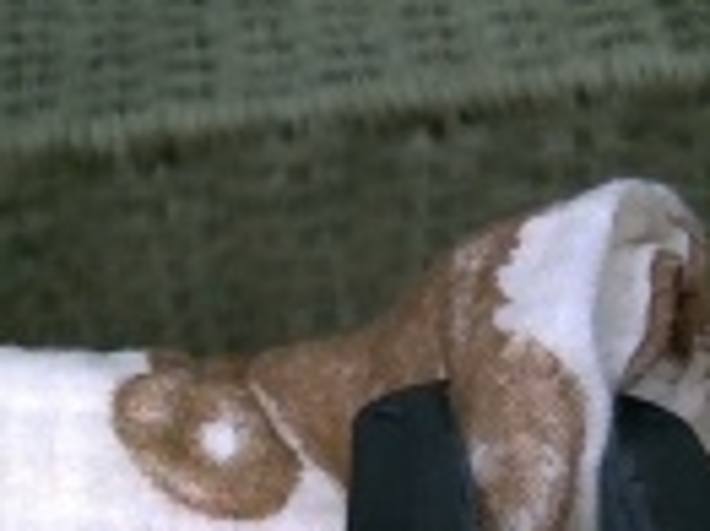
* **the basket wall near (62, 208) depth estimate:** 21.0 cm
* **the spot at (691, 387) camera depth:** 10.1 cm
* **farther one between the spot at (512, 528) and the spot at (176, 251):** The spot at (176, 251)
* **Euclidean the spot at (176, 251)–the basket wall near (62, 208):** 2.4 cm
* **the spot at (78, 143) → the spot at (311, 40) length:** 19.3 cm
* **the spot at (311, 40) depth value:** 38.3 cm
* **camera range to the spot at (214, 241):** 22.4 cm
